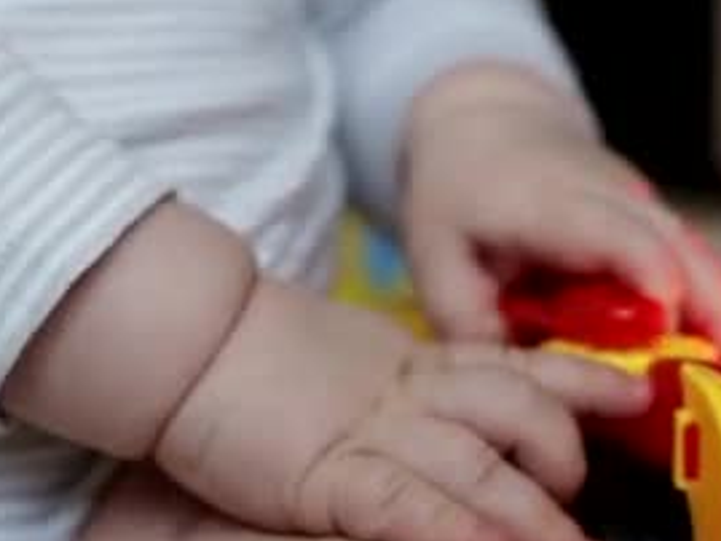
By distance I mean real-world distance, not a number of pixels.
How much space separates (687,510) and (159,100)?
8.1 inches

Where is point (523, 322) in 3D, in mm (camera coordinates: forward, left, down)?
(618, -52, 16)

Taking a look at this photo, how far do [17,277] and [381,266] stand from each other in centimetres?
36

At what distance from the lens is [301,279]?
2.08ft

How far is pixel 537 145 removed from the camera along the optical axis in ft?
2.14

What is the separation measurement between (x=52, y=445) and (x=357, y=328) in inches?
4.1

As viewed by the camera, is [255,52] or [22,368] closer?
[22,368]

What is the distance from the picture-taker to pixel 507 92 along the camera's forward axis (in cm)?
69

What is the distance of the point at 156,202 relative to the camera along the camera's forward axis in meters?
0.51

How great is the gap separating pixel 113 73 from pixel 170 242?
103 mm

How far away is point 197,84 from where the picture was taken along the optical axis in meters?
0.60

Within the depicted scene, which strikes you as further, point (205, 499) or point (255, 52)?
point (255, 52)

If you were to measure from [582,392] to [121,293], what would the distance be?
0.12 m

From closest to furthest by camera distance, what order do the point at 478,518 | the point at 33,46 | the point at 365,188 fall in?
the point at 478,518 → the point at 33,46 → the point at 365,188

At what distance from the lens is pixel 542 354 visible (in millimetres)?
532

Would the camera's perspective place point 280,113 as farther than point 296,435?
Yes

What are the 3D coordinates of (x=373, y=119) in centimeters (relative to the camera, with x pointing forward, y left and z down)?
(72, 0, -6)

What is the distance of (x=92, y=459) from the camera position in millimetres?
576

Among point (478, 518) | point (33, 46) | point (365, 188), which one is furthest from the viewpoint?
point (365, 188)

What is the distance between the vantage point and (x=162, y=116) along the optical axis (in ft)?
1.93

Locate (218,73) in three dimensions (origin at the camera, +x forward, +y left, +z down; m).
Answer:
(0.61, 0.04, -0.06)

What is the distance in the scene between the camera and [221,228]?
20.4 inches
